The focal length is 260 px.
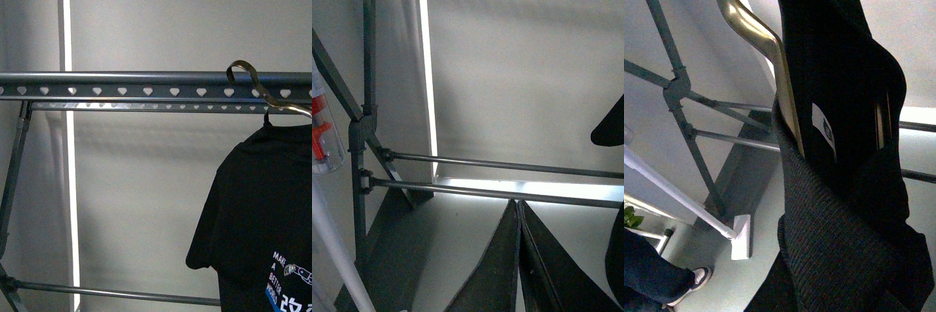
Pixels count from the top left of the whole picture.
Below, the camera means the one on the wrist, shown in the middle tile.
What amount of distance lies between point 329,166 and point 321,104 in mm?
135

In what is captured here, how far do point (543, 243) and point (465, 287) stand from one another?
1.03 inches

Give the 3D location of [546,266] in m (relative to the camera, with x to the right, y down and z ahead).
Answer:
(0.020, 0.029, 0.065)

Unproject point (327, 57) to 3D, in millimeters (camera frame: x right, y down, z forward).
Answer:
(-331, -234, 643)

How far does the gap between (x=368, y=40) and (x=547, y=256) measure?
88.0cm

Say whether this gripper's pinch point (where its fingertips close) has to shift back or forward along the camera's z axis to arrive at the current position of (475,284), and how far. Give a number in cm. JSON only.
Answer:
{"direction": "back", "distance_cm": 4.0}

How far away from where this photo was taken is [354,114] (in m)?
0.805

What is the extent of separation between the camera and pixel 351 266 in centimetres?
73.0

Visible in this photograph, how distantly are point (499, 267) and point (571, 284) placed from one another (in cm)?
1.8

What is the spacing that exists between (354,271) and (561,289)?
2.690ft

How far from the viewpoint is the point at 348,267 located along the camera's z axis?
0.720m

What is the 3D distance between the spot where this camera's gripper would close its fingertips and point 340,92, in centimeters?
72.7

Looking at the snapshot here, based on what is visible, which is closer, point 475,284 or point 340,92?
point 475,284

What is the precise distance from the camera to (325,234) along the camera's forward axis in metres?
0.645

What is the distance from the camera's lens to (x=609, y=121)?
0.644 meters

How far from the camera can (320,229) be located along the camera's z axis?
2.084ft

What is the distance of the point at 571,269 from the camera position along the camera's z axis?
0.064 meters

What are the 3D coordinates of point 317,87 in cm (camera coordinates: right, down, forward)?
(-27.2, -12.4, 49.0)

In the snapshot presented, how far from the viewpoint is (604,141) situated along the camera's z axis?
0.672 meters

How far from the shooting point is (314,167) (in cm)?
55.4
